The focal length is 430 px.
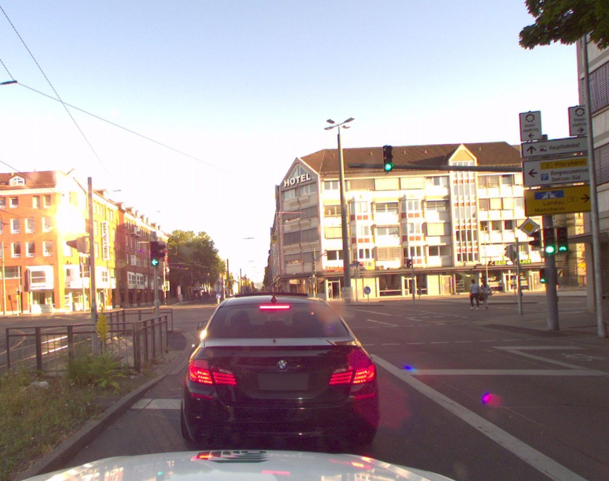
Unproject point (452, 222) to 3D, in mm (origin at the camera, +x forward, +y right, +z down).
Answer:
(61252, 18586, -1932)

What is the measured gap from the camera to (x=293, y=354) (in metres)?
3.33

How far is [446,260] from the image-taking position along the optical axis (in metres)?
60.8

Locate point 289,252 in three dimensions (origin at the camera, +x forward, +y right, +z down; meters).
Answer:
(60.94, -2.59, 1.86)

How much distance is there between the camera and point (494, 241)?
61846 millimetres

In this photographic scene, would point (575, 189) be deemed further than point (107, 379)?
Yes

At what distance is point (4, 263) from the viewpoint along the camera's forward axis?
51165mm

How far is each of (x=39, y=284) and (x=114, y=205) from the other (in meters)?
19.6

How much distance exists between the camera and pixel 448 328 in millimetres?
16046

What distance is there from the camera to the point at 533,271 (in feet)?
205

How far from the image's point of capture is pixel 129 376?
687 centimetres

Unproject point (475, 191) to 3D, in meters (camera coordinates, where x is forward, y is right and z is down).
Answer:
(62.45, 21.64, -5.93)

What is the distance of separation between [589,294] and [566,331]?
7.31 metres

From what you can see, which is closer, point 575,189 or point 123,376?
point 123,376

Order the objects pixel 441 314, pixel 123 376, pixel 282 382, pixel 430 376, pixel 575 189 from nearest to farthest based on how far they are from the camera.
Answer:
1. pixel 282 382
2. pixel 123 376
3. pixel 430 376
4. pixel 575 189
5. pixel 441 314

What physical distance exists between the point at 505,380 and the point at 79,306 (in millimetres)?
63912

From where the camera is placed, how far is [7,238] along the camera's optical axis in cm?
5177

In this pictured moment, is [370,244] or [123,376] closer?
[123,376]

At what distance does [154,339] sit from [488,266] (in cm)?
5750

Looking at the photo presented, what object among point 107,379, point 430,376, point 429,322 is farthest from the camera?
point 429,322

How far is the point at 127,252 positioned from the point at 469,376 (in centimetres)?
7333

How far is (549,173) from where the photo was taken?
50.0 ft

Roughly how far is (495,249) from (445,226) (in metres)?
7.03
